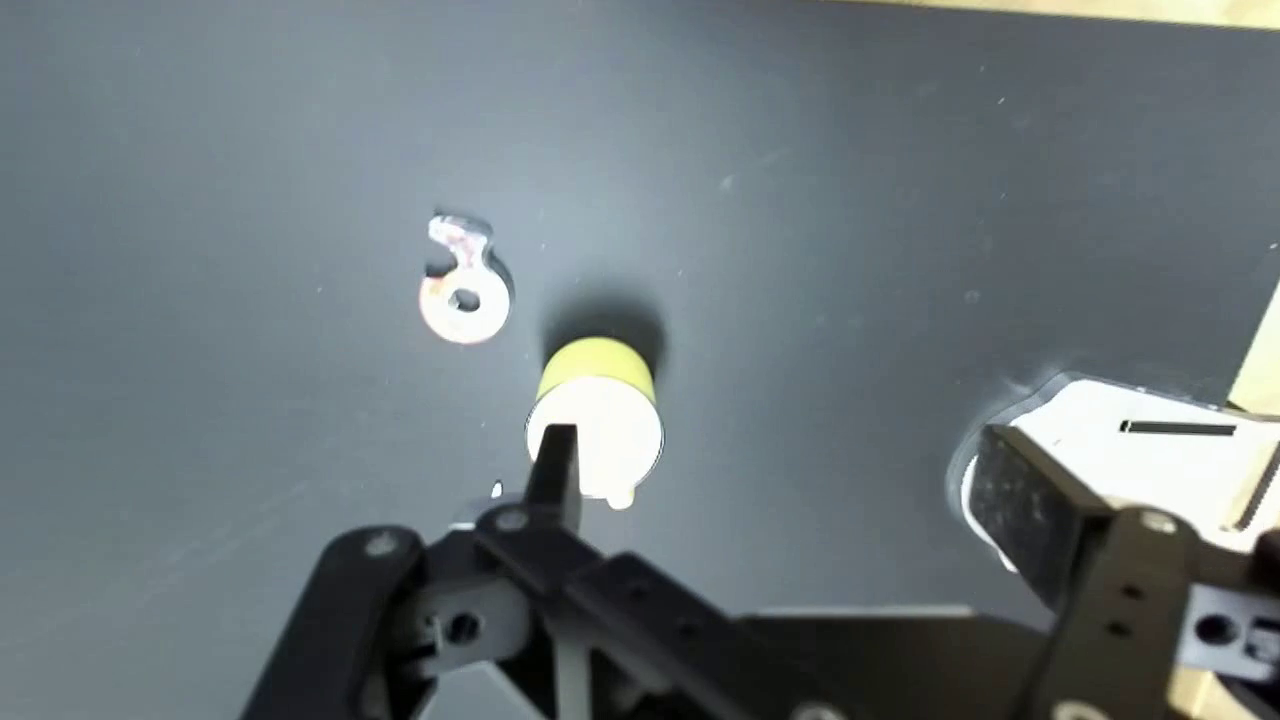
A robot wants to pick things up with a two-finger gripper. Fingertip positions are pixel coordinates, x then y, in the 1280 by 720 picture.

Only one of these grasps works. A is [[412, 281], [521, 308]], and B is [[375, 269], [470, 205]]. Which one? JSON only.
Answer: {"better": "A", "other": "off_balance"}

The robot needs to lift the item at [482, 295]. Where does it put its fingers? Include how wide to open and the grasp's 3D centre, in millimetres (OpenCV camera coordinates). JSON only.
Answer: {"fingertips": [[412, 269], [526, 294]], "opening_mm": 83, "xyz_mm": [-128, -60, 537]}

